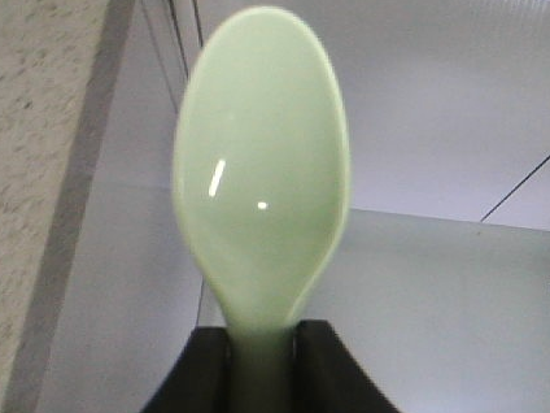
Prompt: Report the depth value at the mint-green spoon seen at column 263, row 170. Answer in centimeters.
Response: about 13.3 cm

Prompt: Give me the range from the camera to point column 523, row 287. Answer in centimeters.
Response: about 109.0 cm

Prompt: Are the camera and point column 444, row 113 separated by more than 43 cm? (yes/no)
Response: yes

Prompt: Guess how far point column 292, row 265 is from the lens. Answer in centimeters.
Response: about 12.2 cm

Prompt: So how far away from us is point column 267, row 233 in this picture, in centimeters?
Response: about 12.5 cm

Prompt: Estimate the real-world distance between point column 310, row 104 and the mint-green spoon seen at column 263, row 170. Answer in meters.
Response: about 0.118 m

